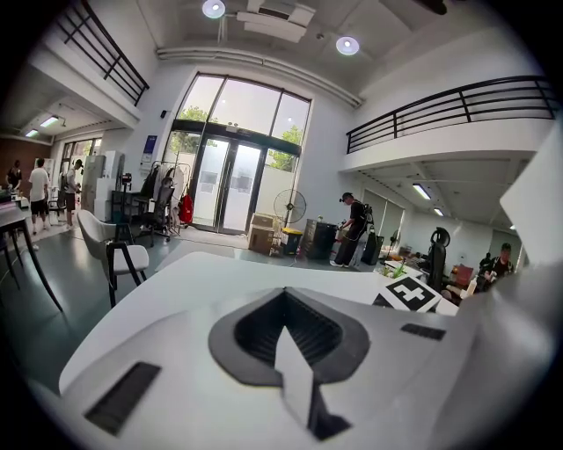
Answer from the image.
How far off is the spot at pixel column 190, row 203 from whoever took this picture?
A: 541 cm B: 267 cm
B

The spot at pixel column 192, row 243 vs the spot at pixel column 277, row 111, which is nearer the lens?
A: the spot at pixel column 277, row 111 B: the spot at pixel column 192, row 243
B

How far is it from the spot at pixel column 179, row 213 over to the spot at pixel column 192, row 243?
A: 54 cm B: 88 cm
B

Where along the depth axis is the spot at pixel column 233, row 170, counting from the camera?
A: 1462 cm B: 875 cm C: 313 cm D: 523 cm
C

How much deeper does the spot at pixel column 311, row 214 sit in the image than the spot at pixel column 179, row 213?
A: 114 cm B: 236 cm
A

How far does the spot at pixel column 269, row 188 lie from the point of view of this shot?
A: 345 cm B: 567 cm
A

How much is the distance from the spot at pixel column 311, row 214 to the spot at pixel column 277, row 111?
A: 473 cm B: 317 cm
B

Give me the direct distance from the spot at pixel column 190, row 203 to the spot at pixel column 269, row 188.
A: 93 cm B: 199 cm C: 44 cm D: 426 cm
B

